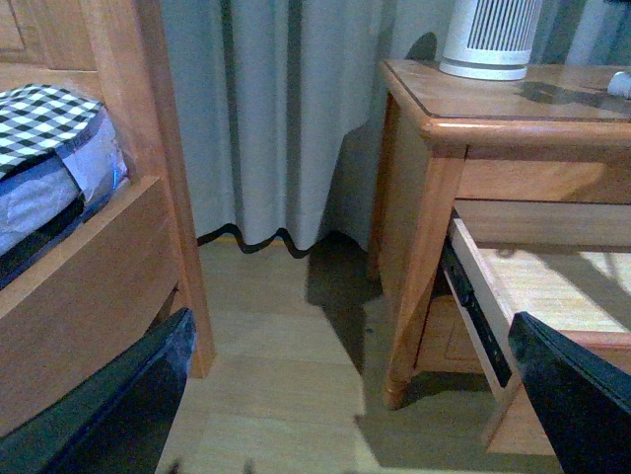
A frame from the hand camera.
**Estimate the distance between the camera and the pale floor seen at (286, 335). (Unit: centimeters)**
The scene depth at the pale floor seen at (286, 335) is 79.2 cm.

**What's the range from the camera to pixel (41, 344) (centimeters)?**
The depth of pixel (41, 344) is 30.6 cm.

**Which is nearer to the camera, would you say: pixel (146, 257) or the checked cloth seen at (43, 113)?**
Of the checked cloth seen at (43, 113) and pixel (146, 257), the one nearer the lens is the checked cloth seen at (43, 113).

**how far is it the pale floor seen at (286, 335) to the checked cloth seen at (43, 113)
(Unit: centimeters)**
The Euclidean distance from the pale floor seen at (286, 335) to the checked cloth seen at (43, 113) measures 55.6 cm.

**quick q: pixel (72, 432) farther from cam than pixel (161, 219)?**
No.

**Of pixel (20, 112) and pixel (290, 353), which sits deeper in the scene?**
Between pixel (290, 353) and pixel (20, 112), the one that lies farther from the camera is pixel (290, 353).

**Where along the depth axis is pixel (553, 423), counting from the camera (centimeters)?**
The distance from the camera to pixel (553, 423) is 8.4 cm.

